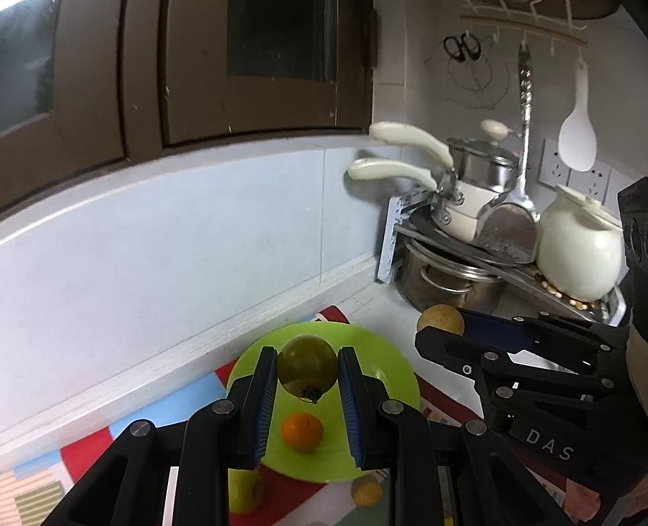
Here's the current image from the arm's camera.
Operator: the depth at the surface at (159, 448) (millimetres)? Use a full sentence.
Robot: Along the camera's viewing axis, the surface at (159, 448) is 55 mm out.
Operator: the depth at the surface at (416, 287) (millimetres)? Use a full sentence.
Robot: Along the camera's viewing axis, the surface at (416, 287) is 432 mm out.
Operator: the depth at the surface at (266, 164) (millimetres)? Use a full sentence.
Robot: Along the camera's viewing axis, the surface at (266, 164) is 278 mm out.
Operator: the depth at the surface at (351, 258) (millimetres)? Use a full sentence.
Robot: Along the camera's viewing axis, the surface at (351, 258) is 463 mm out.
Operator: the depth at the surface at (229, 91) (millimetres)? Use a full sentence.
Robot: Along the camera's viewing axis, the surface at (229, 91) is 270 mm out.
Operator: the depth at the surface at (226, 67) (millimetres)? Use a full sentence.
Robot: Along the camera's viewing axis, the surface at (226, 67) is 253 mm out.
